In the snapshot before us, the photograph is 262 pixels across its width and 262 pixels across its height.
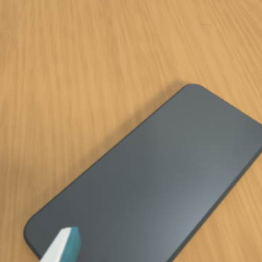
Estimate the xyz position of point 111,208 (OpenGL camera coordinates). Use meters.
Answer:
(-0.010, -0.043, -0.154)

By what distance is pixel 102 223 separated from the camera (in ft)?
0.491

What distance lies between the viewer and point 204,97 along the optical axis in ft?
0.625

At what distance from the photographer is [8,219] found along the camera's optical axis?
0.165 meters

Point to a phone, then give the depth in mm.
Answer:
(149, 195), 156 mm

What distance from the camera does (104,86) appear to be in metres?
0.215

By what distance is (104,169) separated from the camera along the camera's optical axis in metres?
0.168

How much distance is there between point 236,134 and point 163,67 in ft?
0.279

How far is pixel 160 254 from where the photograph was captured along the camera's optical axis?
5.43 inches

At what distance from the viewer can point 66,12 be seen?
0.271 metres

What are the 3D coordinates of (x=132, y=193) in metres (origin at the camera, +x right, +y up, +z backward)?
(0.001, -0.036, -0.157)

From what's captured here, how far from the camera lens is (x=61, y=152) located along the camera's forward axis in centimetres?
18.7
